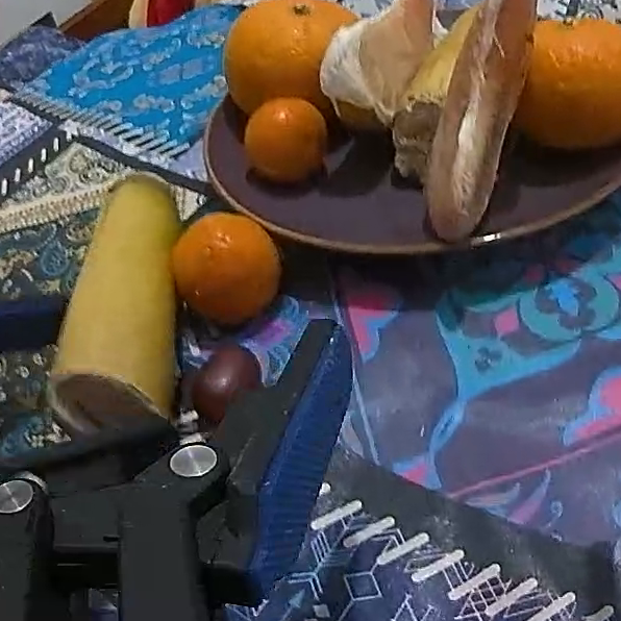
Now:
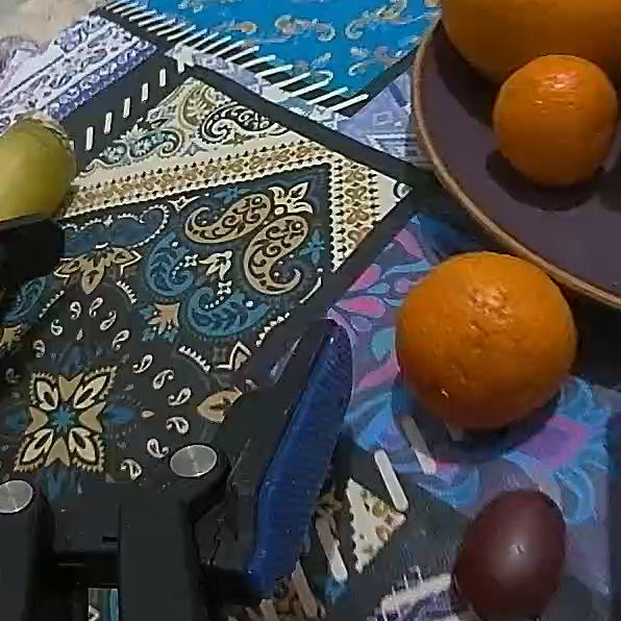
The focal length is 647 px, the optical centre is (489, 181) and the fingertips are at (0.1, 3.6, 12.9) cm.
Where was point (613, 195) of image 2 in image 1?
[331, 187]
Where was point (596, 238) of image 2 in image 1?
[310, 212]
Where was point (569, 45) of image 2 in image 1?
[295, 92]
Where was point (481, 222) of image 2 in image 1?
[230, 203]
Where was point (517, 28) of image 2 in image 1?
[263, 85]
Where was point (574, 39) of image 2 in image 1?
[300, 88]
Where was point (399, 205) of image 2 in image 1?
[198, 209]
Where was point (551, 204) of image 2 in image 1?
[288, 195]
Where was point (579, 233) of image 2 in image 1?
[299, 208]
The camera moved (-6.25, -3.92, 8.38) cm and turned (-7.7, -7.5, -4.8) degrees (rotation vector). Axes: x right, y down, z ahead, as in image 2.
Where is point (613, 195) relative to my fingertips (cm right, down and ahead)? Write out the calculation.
Same point in image 1: (331, 187)
Lens distortion: small
Without the rotation = (331, 187) rotated by (7.7, 7.5, 4.8) degrees = (421, 91)
Parallax in x = 421 - 613 = -192 px
Pixels from centre = 421 - 489 = -68 px
Depth = (focal length × move right - pixels from centre × move ahead) / parallax = (647 × (-6.25) - (-68) × 8.38) / (-192) = (-4043.75 - (-569.84)) / (-192) = -3473.91 / (-192) = 18.1 cm
Right of the camera = (x - centre x) × depth / focal length = (613 - 489) × 18.1 / 647 = 3.5 cm
Down from the camera = (y - centre y) × depth / focal length = (195 - 181) × 18.1 / 647 = 0.4 cm
From the fingertips = (right, down, depth) - fingertips = (3.5, 0.4, 18.1) - (0.1, 3.6, 12.9) = (3.4, -3.2, 5.2) cm
Between the fingers? no
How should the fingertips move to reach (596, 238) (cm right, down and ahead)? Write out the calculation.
Same point in image 1: (310, 212)
Lens distortion: small
Without the rotation = (310, 212) rotated by (7.7, 7.5, 4.8) degrees = (400, 114)
Parallax in x = 400 - 596 = -196 px
Pixels from centre = 400 - 489 = -89 px
Depth = (focal length × move right - pixels from centre × move ahead) / parallax = (647 × (-6.25) - (-89) × 8.38) / (-196) = (-4043.75 - (-745.82)) / (-196) = -3297.93 / (-196) = 16.8 cm
Right of the camera = (x - centre x) × depth / focal length = (596 - 489) × 16.8 / 647 = 2.8 cm
Down from the camera = (y - centre y) × depth / focal length = (238 - 181) × 16.8 / 647 = 1.5 cm
From the fingertips = (right, down, depth) - fingertips = (2.8, 1.5, 16.8) - (0.1, 3.6, 12.9) = (2.7, -2.1, 3.9) cm
Between the fingers? no
